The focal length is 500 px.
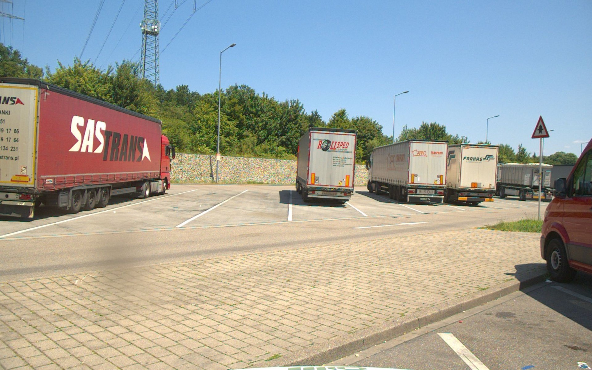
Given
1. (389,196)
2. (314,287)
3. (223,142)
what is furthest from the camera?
(223,142)

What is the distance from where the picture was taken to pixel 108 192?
20.5 metres

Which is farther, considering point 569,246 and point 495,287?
point 569,246

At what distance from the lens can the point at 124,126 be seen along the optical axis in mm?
21913

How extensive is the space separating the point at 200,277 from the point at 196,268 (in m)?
0.61

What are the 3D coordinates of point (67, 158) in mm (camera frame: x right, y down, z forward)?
(-7727, -746, 16519)

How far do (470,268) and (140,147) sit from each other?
1941 centimetres

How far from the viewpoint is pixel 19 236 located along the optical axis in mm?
12532

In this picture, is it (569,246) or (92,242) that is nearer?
(569,246)

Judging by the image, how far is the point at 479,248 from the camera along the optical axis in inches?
428

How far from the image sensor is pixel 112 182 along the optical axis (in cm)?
2073

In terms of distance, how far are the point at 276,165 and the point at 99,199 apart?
3566 centimetres

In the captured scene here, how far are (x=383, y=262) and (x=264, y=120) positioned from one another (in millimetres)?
49589

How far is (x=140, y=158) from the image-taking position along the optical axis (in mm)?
24268

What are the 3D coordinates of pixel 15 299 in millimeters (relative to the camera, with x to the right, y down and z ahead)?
(-3181, 1249, 5548)

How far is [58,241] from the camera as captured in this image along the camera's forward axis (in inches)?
454

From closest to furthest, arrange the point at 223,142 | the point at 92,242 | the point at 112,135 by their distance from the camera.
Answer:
the point at 92,242
the point at 112,135
the point at 223,142

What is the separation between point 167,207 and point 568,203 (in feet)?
56.2

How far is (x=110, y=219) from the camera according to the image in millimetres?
16622

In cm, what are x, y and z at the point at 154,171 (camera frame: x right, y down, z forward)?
(-788, -55, 2676)

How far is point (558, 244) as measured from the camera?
8.19 m

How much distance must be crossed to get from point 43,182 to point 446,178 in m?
24.3

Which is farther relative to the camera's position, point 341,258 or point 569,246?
point 341,258
